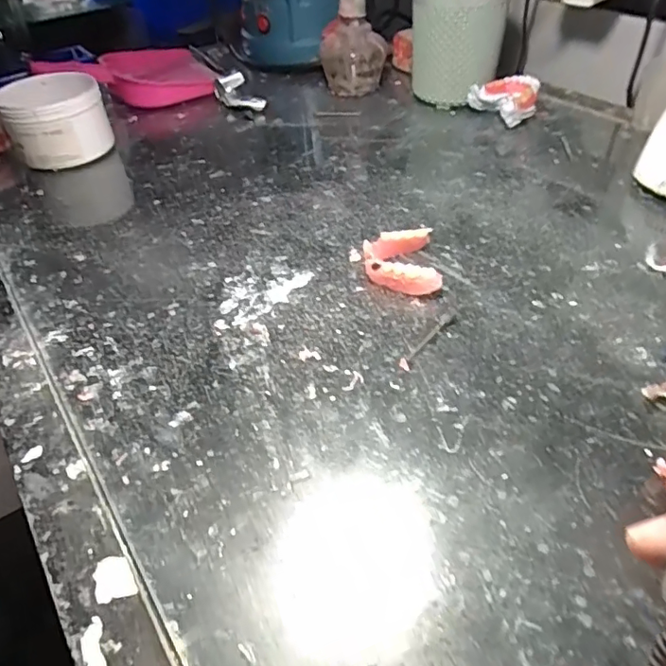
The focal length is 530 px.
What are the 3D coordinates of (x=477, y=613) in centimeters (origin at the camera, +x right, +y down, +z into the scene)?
(5.7, 11.1, 21.1)

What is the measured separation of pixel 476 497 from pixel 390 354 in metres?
0.098

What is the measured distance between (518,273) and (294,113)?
34.3 centimetres

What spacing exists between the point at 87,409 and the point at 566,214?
1.196ft

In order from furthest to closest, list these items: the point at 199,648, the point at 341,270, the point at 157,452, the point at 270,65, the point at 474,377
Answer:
the point at 270,65 > the point at 341,270 > the point at 474,377 > the point at 157,452 > the point at 199,648

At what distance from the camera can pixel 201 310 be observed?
13.81 inches

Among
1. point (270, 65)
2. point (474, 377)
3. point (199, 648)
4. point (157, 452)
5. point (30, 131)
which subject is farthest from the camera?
point (270, 65)

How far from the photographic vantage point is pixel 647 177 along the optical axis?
1.366ft

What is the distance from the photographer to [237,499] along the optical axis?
25.3cm

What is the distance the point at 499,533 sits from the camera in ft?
0.769

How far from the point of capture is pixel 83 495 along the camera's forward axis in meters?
0.258

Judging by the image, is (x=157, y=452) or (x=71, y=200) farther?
(x=71, y=200)

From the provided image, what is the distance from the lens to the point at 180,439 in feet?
0.911

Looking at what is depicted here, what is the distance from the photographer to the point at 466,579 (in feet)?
0.722

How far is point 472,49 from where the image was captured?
0.537 m

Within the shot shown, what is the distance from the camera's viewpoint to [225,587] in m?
0.222

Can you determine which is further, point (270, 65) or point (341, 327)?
point (270, 65)

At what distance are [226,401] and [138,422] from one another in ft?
0.156

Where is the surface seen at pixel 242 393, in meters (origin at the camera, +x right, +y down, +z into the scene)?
(-0.051, 0.034, 0.298)

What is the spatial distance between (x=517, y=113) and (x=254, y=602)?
48.7 cm

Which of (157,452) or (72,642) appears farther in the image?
(157,452)

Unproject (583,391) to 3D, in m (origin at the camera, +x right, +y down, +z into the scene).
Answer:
(0.136, 0.032, 0.289)

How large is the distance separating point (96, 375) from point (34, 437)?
47mm
